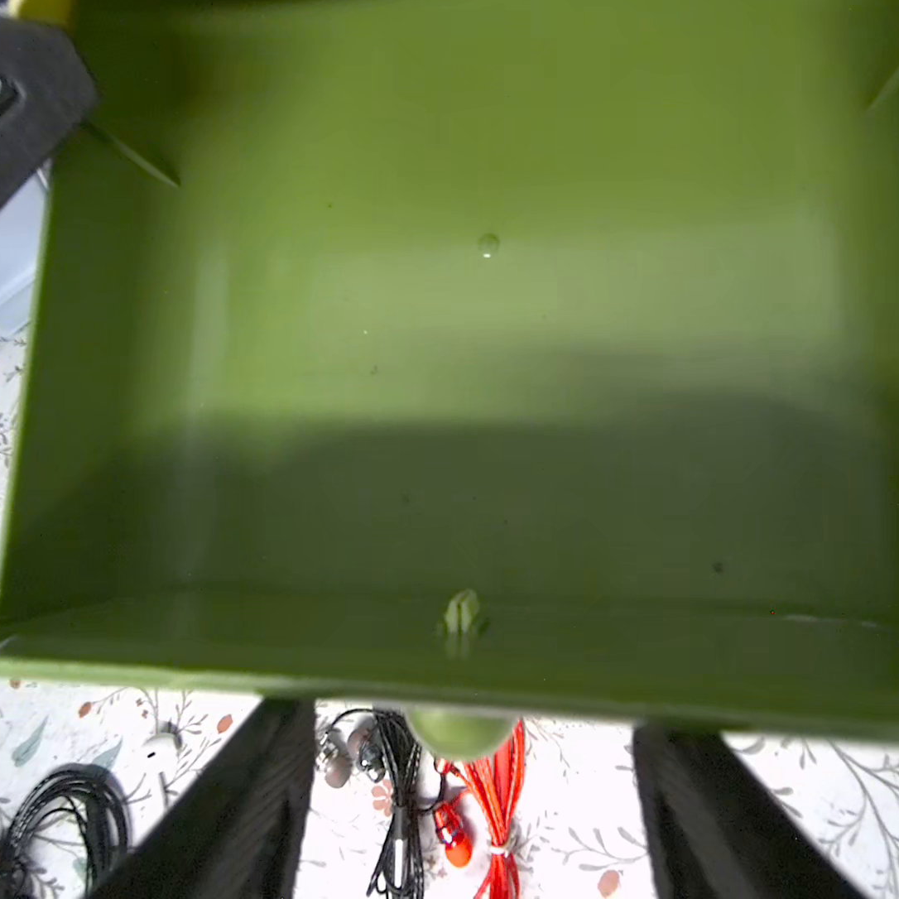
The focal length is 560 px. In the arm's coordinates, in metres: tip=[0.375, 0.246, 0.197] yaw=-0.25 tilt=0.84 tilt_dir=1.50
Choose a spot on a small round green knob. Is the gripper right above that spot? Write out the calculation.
Small round green knob: at (456, 735)
Spot straight below the gripper: (491, 704)
Error right in the picture: about -0.007 m
Error up in the picture: about -0.005 m
Picture right, in the arm's axes = (cos(yaw), sin(yaw)) = (cos(-0.25), sin(-0.25)) = (0.969, -0.247)
Picture up, in the arm's axes = (-sin(yaw), cos(yaw)) = (0.247, 0.969)
Move = error right * picture right + error up * picture up = -0.007 * (0.969, -0.247) + (-0.005) * (0.247, 0.969) = (-0.008, -0.003) m
New position = tip + move = (0.375, 0.246) + (-0.008, -0.003) = (0.367, 0.243) m
Distance to move = sqrt((-0.008)^2 + (-0.003)^2) = 0.009 m
Lined up (within 0.02 m)? 0.009 < 0.02, so yes
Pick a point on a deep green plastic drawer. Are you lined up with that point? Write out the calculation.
Deep green plastic drawer: at (485, 338)
Spot straight below the gripper: (491, 704)
Error right in the picture: about -0.004 m
Error up in the picture: about 0.075 m
Picture right, in the arm's axes = (cos(yaw), sin(yaw)) = (cos(-0.25), sin(-0.25)) = (0.969, -0.247)
Picture up, in the arm's axes = (-sin(yaw), cos(yaw)) = (0.247, 0.969)
Move = error right * picture right + error up * picture up = -0.004 * (0.969, -0.247) + 0.075 * (0.247, 0.969) = (0.015, 0.074) m
New position = tip + move = (0.375, 0.246) + (0.015, 0.074) = (0.390, 0.320) m
Distance to move = sqrt(0.015^2 + 0.074^2) = 0.076 m
Lined up (within 0.02 m)? 0.076 >= 0.02, so no
